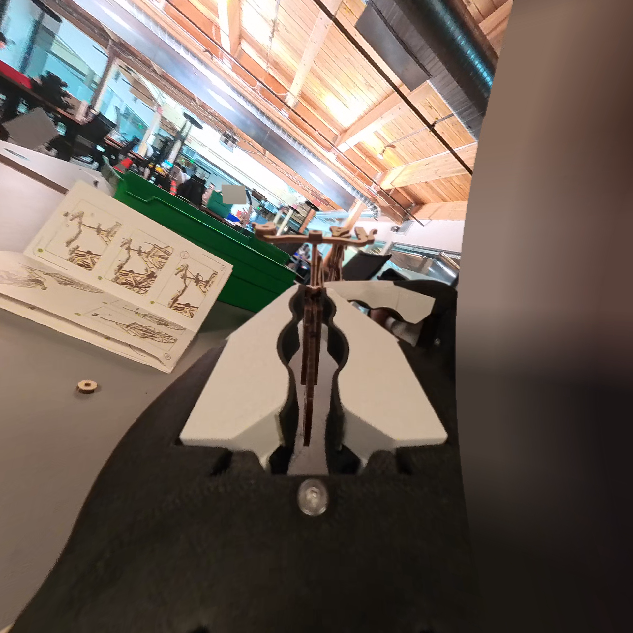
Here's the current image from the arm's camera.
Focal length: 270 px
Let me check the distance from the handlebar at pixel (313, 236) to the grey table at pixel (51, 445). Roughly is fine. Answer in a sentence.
From the handlebar at pixel (313, 236) to the grey table at pixel (51, 445) it is 161mm.

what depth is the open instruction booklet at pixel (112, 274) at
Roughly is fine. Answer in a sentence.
The distance from the camera to the open instruction booklet at pixel (112, 274) comes out to 268mm.

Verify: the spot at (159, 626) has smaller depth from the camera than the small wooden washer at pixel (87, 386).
Yes.

